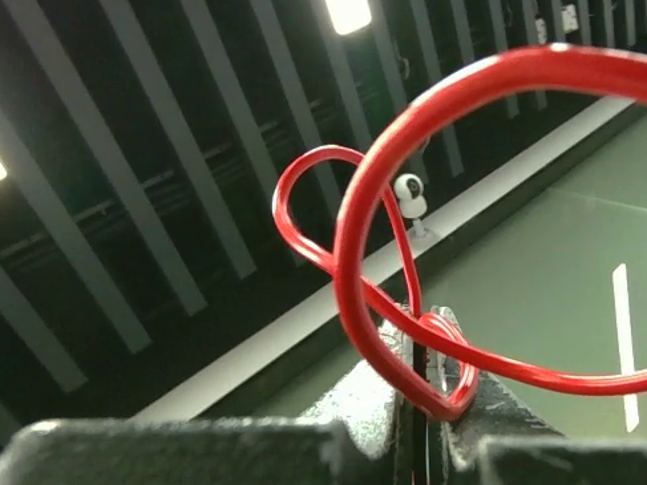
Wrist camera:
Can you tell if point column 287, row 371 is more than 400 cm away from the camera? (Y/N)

N

